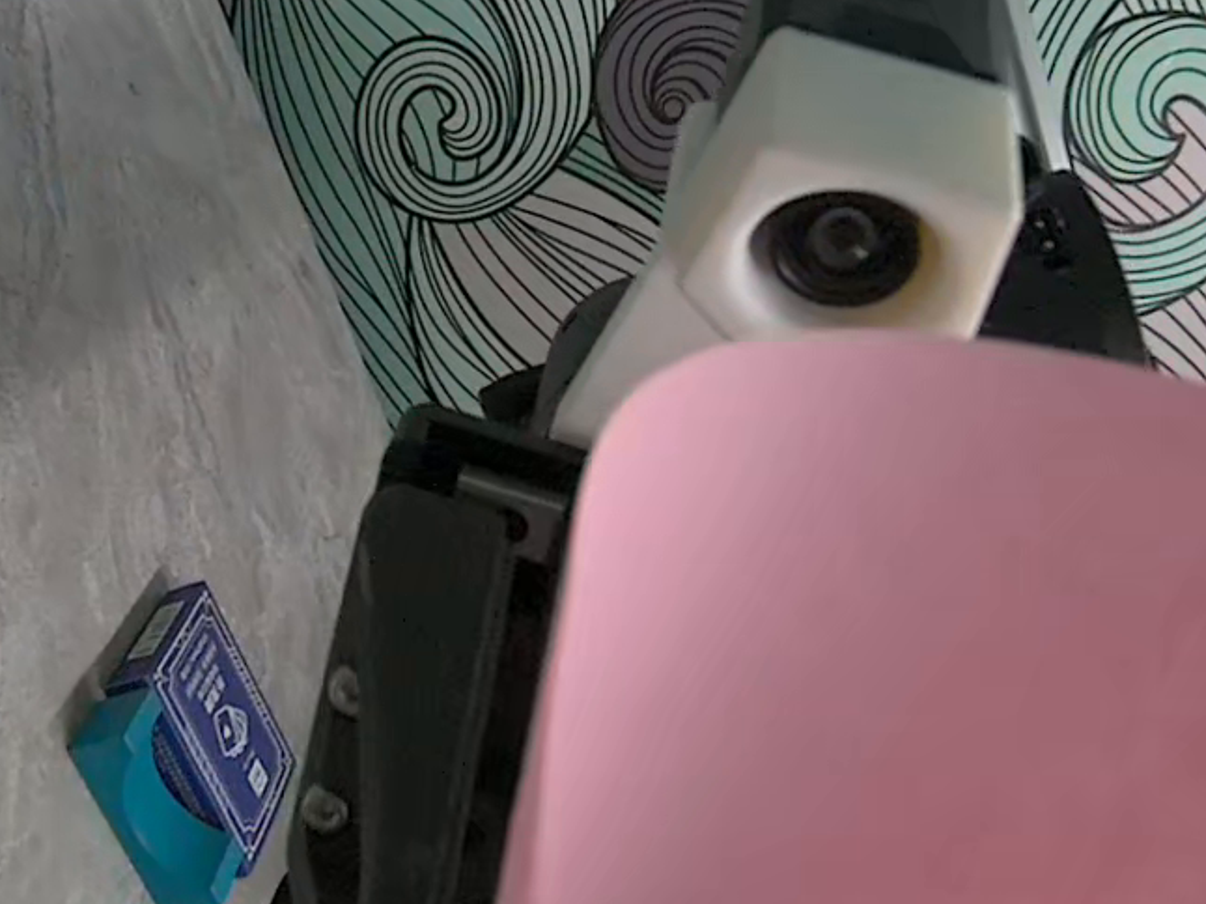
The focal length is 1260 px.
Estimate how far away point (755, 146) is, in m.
0.16
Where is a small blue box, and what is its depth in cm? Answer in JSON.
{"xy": [185, 753], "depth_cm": 46.5}
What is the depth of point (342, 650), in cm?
17.8
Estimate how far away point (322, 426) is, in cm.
70.6
